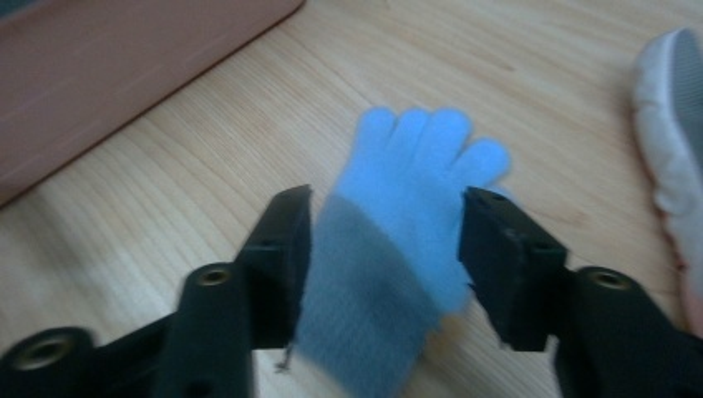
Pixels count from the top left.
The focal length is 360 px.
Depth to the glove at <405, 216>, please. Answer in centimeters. The range from the camera to the glove at <405, 216> is 15.3 centimeters.
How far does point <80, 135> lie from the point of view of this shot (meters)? Measured from the camera, point <80, 135> is 0.187 meters away.
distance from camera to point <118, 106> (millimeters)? Seen from the camera, point <118, 106> lies at a depth of 192 millimeters.
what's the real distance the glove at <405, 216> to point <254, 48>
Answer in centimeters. Between the glove at <405, 216> and point <254, 48>, the distance is 15.2 centimeters.
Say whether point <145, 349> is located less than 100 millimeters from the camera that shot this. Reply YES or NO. YES
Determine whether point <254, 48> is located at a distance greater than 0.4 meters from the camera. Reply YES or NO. NO
